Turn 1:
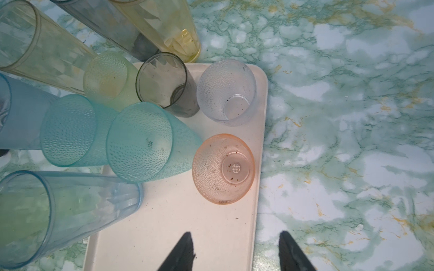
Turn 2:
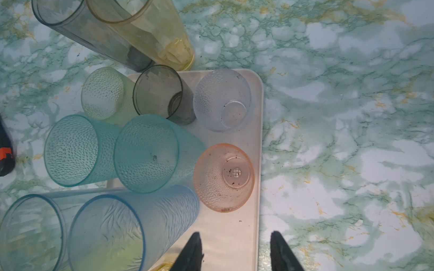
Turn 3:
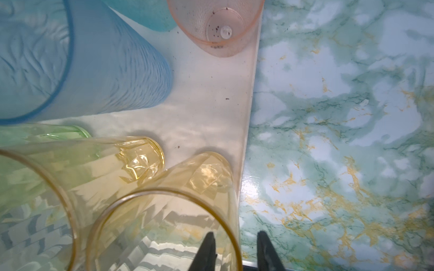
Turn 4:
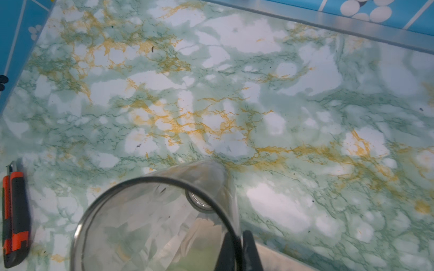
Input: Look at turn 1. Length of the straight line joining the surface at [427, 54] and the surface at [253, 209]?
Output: I'd say 0.322 meters.
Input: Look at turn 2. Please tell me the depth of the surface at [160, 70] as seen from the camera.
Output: Around 0.255 meters.
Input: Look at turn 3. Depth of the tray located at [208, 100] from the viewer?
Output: It's roughly 0.219 meters from the lens.
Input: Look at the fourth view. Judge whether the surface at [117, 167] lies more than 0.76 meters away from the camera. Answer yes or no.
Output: No
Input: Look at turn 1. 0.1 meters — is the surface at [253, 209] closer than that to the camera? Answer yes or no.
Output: No
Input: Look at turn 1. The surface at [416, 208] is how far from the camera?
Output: I'd say 0.202 meters.
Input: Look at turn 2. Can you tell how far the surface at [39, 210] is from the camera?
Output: Close to 0.210 meters.
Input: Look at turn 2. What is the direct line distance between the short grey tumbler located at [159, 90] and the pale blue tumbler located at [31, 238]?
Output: It's about 0.219 meters.
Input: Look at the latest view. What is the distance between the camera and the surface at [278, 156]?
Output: Approximately 0.236 meters.
